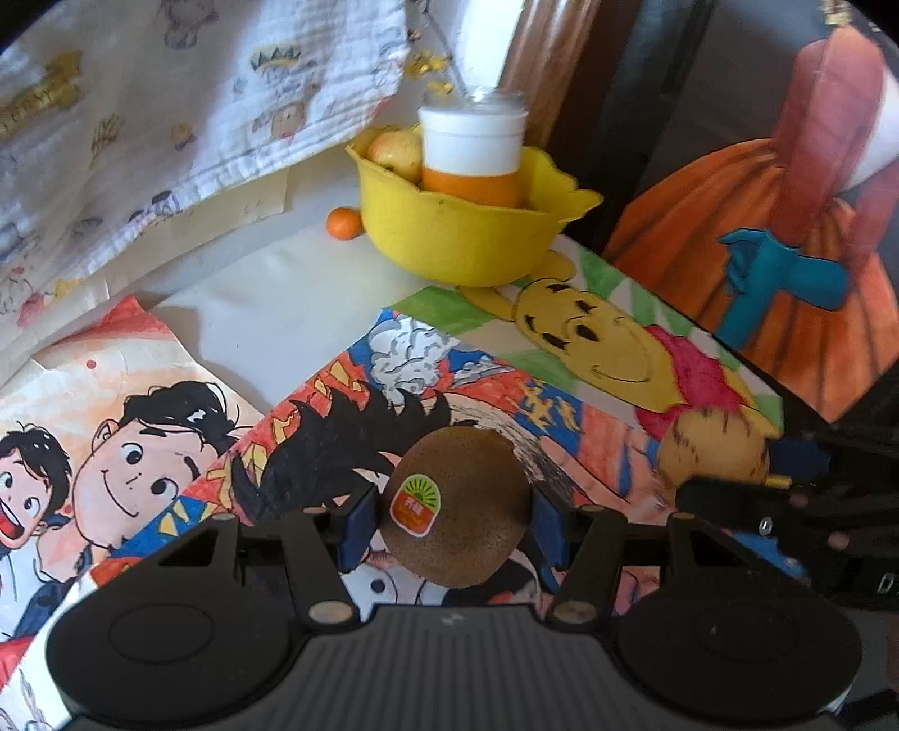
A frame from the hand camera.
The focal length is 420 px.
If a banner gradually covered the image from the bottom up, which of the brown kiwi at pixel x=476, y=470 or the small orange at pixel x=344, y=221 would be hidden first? The brown kiwi
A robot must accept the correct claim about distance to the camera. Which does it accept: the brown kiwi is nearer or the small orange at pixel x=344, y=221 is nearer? The brown kiwi is nearer
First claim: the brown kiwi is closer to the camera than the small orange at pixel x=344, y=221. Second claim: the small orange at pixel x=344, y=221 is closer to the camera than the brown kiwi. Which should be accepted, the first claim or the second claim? The first claim
